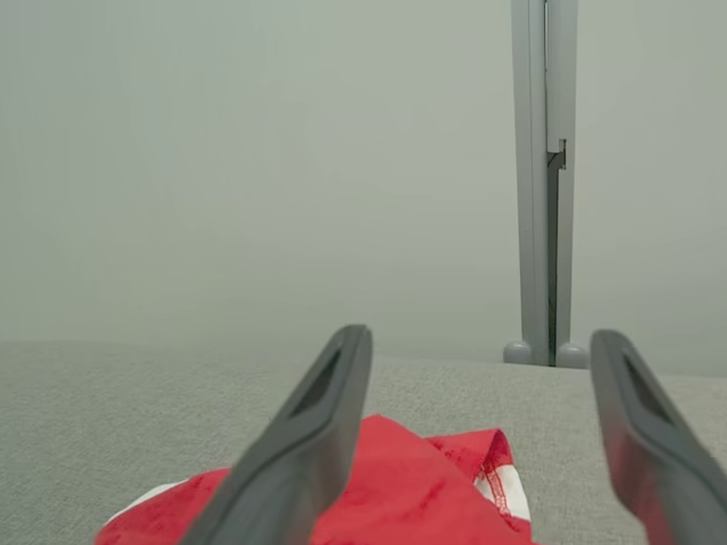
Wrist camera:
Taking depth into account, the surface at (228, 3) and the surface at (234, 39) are 3.9 cm apart.
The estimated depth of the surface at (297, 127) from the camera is 74.1 cm.
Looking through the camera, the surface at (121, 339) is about 100.4 cm away.
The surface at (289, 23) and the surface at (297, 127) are 11.7 cm apart.
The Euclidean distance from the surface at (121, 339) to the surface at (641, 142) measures 85.1 cm.
